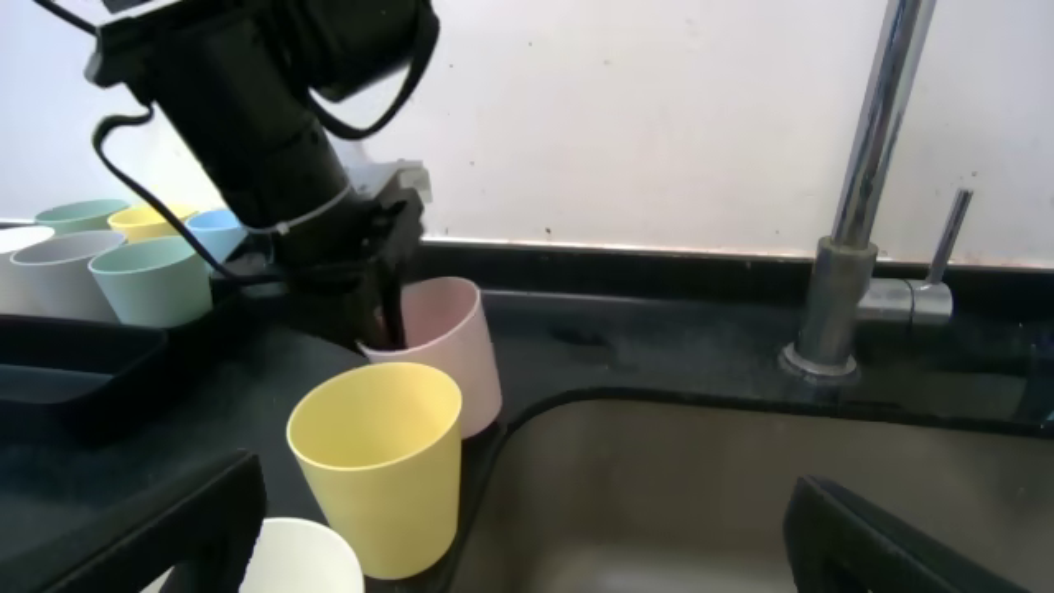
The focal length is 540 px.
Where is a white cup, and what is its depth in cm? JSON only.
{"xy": [50, 264], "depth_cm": 40.6}
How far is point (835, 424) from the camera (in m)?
0.357
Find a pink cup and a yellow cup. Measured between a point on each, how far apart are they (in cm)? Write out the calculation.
Pink cup: pixel (445, 348), depth ≈ 29.6 cm
Yellow cup: pixel (371, 430), depth ≈ 28.0 cm
Gap across the image ≈ 5.5 cm
Depth gap = 29.6 − 28.0 = 1.6 cm
Distance = √(gap across the image² + depth gap²) = √(5.5² + 1.6²) = 5.7 cm
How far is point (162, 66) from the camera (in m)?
0.201
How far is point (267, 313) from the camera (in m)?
0.277
